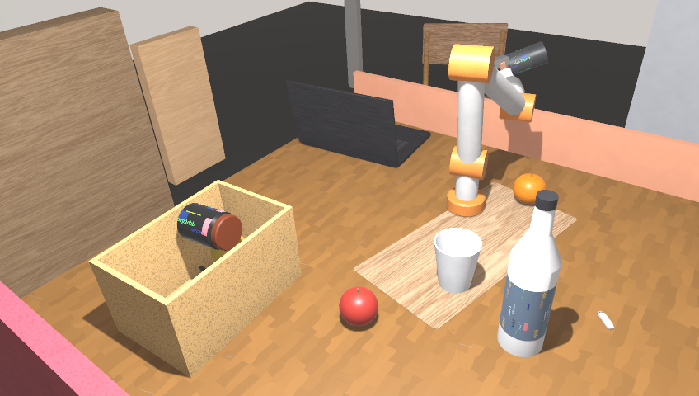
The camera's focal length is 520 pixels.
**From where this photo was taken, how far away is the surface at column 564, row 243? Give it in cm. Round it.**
About 111 cm

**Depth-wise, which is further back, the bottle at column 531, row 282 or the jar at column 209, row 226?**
The jar

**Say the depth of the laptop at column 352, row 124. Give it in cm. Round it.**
About 139 cm

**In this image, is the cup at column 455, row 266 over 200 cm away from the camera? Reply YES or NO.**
NO

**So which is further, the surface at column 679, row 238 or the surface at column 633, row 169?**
The surface at column 633, row 169

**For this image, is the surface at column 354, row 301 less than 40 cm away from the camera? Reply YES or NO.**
NO

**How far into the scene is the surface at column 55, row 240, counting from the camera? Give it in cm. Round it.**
About 200 cm

